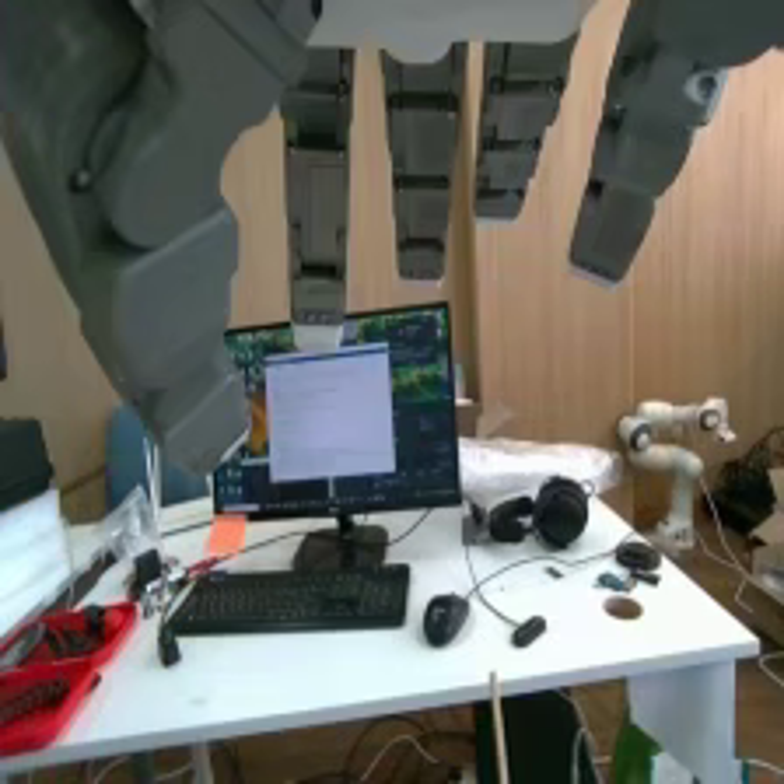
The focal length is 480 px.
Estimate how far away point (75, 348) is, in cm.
275.8
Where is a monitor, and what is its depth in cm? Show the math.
Location: (344, 421)
Endpoints: (246, 445), (456, 430)
Size in the image = √((456 − 246)² + (445 − 430)²) = 211 px
Real size ≈ 45.9 cm
Distance = focal length × real size / size in the image = 480 × 45.9 / 211 = 104.4 cm
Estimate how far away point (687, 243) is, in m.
2.73
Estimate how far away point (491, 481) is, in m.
1.09
